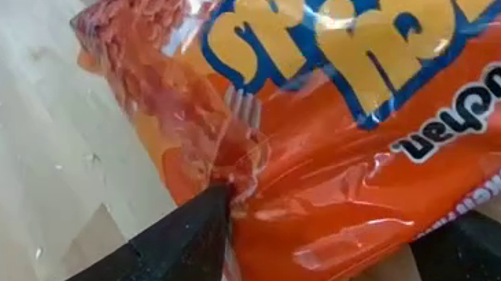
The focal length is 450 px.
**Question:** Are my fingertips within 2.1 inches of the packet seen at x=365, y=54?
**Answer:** yes

